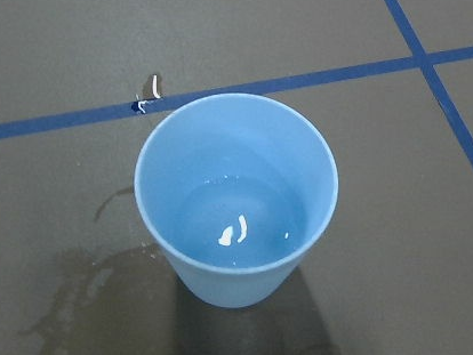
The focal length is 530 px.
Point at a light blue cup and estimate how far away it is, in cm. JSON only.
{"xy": [237, 176], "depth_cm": 26.6}
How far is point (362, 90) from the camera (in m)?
0.339
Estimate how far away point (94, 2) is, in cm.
35.4
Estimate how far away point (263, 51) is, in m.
0.347
